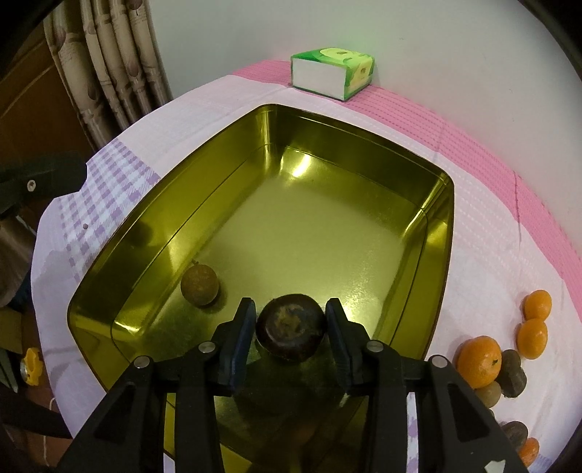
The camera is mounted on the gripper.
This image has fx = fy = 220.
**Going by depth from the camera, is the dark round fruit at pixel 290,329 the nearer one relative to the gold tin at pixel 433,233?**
yes

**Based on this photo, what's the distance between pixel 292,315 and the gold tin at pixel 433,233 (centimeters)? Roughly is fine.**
11 cm

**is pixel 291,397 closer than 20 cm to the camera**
yes

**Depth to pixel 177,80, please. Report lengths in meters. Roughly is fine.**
0.65 m

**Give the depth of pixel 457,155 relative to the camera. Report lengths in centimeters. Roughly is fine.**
22 cm

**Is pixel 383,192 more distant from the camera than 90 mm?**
yes

